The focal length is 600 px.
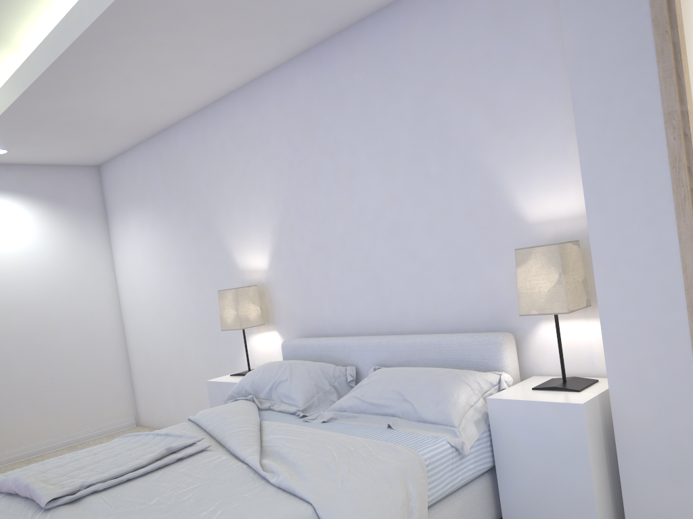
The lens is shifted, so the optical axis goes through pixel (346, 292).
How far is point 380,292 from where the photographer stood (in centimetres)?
333

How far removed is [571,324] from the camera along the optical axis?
2.57 meters

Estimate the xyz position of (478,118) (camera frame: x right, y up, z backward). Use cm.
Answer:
(61, 80, -276)

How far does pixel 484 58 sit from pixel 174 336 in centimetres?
344

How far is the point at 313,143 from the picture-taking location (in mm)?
3558

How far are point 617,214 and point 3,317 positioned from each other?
4.83m

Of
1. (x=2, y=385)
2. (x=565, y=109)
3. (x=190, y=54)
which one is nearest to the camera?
(x=565, y=109)

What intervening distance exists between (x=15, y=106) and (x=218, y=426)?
2.51 metres

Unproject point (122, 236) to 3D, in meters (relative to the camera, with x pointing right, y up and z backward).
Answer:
(-2.06, 0.50, -5.50)

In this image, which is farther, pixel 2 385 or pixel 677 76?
pixel 2 385

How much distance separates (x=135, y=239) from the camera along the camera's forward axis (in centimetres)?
532

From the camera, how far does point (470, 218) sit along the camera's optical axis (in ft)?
9.38

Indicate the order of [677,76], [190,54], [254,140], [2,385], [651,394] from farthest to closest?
1. [2,385]
2. [254,140]
3. [190,54]
4. [651,394]
5. [677,76]

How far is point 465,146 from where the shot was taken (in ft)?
9.29

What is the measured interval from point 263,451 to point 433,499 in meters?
0.70

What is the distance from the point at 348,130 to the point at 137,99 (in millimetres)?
1545

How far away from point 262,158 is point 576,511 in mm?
2776

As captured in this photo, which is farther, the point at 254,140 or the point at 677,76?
the point at 254,140

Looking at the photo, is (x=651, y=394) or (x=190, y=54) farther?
(x=190, y=54)

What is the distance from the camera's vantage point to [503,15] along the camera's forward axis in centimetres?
261

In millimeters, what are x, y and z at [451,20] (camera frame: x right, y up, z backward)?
(491, 1267, -2797)

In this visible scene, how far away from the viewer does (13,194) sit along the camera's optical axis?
16.9 feet

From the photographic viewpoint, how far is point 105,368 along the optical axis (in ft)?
18.3
